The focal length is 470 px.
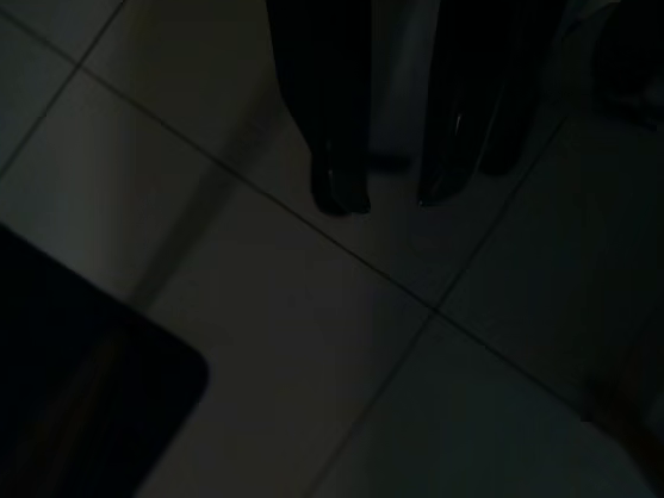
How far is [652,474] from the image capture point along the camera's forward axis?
0.432 meters

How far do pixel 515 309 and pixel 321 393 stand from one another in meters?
0.289

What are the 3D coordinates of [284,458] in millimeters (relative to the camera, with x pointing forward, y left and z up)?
(646, 65, -288)

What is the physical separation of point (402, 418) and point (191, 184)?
1.410 ft

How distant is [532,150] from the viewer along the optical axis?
0.629 m

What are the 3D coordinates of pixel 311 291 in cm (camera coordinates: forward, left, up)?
(64.2, 2.7, -5.8)

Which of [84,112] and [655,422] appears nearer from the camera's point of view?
[655,422]

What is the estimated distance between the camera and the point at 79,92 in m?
0.657

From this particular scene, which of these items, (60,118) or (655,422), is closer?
(655,422)

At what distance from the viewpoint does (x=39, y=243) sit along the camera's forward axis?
0.651 m

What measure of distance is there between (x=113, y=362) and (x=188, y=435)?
0.155 m

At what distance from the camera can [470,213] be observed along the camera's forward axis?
2.076 feet

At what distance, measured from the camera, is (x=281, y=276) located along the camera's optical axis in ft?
2.108

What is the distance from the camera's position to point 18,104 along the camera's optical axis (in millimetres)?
659

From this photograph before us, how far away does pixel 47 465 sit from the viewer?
1.268ft

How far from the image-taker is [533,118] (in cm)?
62.9

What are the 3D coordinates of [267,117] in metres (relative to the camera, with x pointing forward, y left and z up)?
(0.648, 0.087, 0.178)

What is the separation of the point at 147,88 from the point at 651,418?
75.9cm

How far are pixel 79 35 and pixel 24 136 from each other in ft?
0.514

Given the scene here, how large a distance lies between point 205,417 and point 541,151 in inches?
22.90
